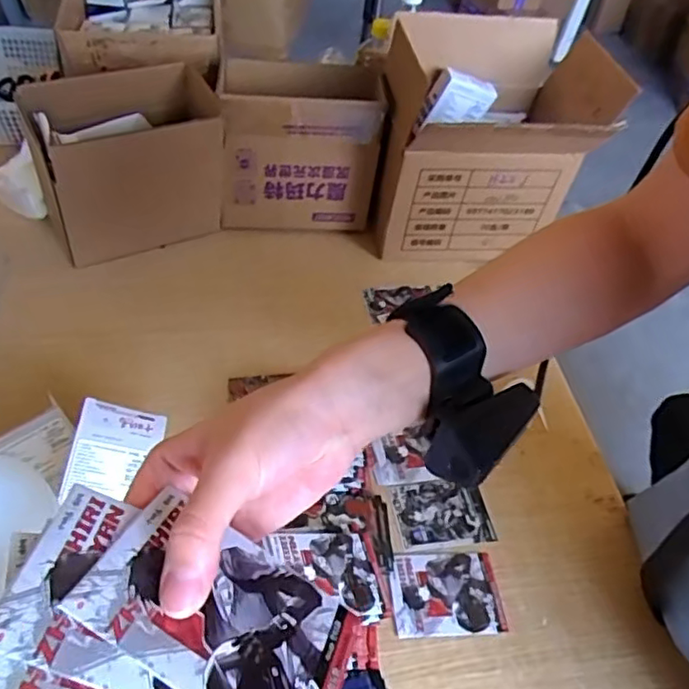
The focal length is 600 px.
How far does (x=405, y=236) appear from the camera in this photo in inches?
33.29

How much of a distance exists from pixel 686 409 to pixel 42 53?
4.445 ft

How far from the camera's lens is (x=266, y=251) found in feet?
2.806

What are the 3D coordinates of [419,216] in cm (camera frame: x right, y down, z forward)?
(9.9, -17.4, 82.3)

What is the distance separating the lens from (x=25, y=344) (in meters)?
0.682

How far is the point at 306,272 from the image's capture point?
82.7 cm

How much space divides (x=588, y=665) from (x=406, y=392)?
0.405 m

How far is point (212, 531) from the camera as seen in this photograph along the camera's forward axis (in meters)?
0.225

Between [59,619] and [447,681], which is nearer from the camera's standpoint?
[59,619]

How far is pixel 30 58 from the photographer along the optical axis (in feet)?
3.490

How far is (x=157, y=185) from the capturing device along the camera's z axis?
751 mm

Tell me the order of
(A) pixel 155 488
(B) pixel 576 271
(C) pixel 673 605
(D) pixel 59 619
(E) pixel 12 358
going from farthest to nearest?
(E) pixel 12 358 > (C) pixel 673 605 > (B) pixel 576 271 > (A) pixel 155 488 > (D) pixel 59 619

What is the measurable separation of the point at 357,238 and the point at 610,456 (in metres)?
1.028

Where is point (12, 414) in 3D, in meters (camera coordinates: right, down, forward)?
(-0.364, 0.077, 0.636)

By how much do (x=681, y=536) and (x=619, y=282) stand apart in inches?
9.73

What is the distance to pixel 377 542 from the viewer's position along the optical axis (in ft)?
1.912

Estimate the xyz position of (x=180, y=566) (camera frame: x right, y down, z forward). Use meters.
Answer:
(-0.061, 0.082, 0.218)

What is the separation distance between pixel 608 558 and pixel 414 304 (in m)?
0.452

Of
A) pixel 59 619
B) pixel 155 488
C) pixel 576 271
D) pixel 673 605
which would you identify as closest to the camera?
pixel 59 619

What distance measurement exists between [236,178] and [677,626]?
693 mm

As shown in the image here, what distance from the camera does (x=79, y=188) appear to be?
69.2cm

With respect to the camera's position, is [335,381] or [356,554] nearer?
[335,381]

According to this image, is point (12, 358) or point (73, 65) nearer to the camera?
point (12, 358)
